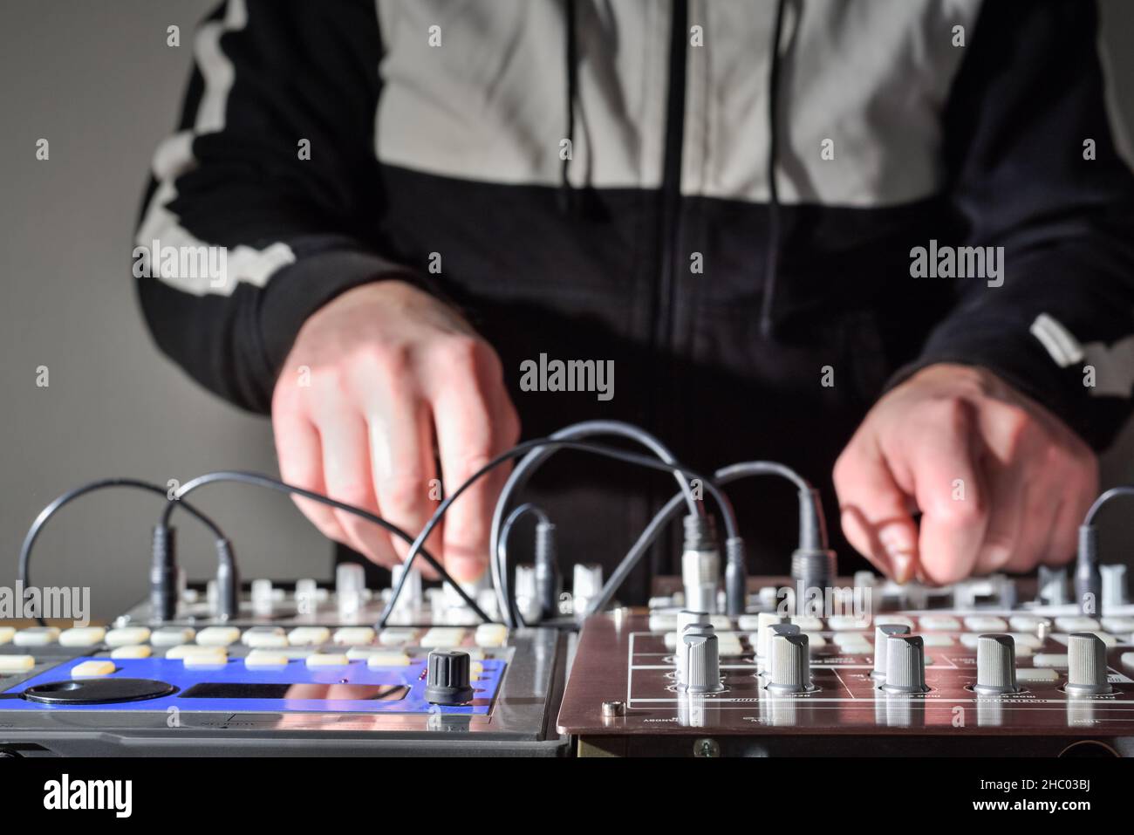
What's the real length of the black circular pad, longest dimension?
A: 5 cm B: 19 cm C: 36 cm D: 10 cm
A

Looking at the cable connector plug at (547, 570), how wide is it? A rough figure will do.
1 cm

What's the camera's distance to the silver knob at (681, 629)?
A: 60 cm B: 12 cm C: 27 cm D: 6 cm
A

